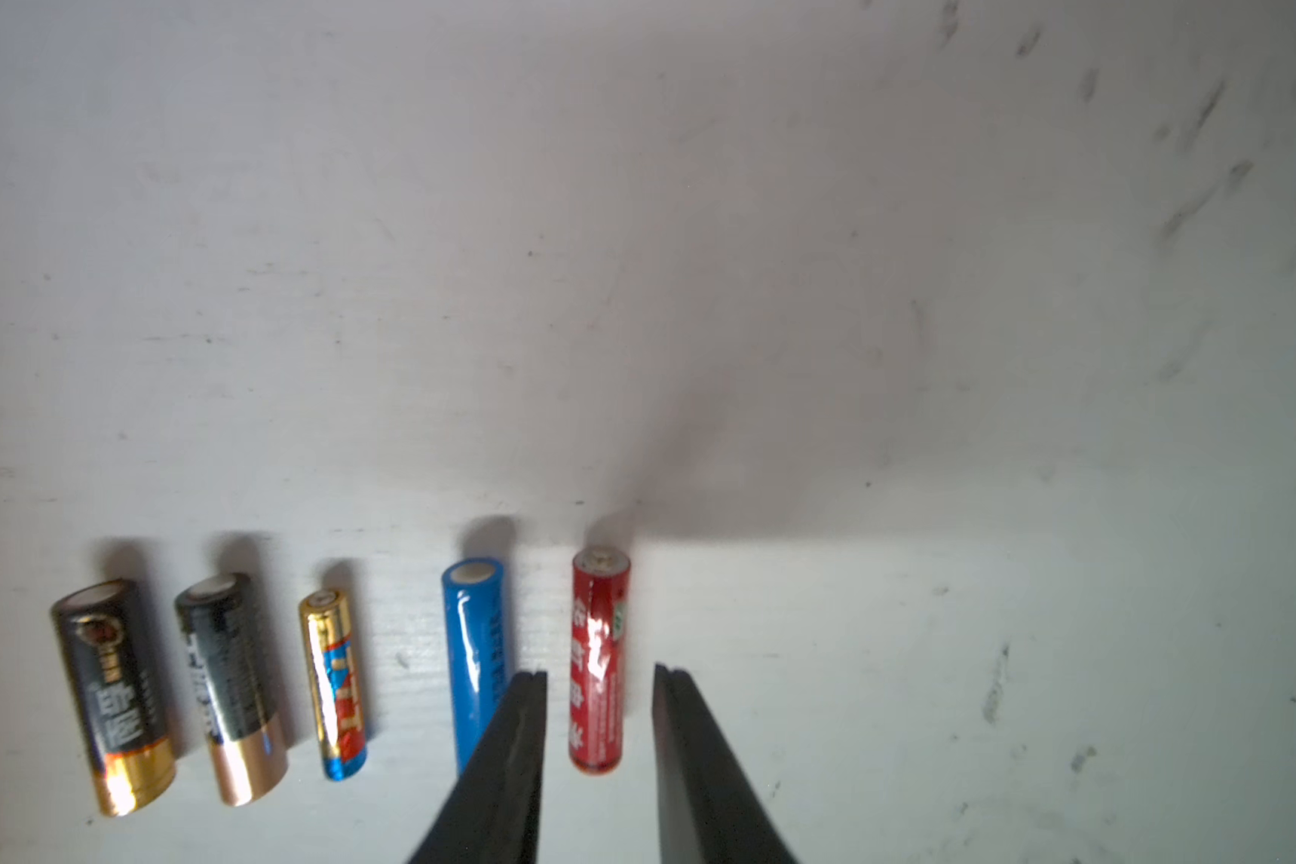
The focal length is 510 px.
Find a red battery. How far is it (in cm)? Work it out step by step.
Location: (601, 625)
Opposite edges: (597, 775), (602, 544)
Apparent size = sqrt((602 - 597)^2 + (775 - 544)^2) = 231 px
Physical size ≈ 5.0 cm
Distance from the camera = focal length * physical size / apparent size = 510 * 5.0 / 231 = 11.0 cm
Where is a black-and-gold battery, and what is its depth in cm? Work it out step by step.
Location: (113, 695)
Opposite edges: (91, 586), (145, 806)
Apparent size = sqrt((145 - 91)^2 + (806 - 586)^2) = 227 px
Physical size ≈ 5.0 cm
Distance from the camera = focal length * physical size / apparent size = 510 * 5.0 / 227 = 11.2 cm
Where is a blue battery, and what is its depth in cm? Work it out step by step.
Location: (473, 640)
Opposite edges: (448, 666), (507, 661)
Apparent size = sqrt((507 - 448)^2 + (666 - 661)^2) = 59 px
Physical size ≈ 1.3 cm
Distance from the camera = focal length * physical size / apparent size = 510 * 1.3 / 59 = 11.2 cm
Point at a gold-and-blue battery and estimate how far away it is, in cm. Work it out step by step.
Location: (337, 687)
Opposite edges: (321, 587), (349, 777)
Apparent size = sqrt((349 - 321)^2 + (777 - 587)^2) = 192 px
Physical size ≈ 4.3 cm
Distance from the camera = focal length * physical size / apparent size = 510 * 4.3 / 192 = 11.4 cm
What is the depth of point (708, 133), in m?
0.105
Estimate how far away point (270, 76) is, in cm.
10.0
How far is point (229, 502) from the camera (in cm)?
11.5
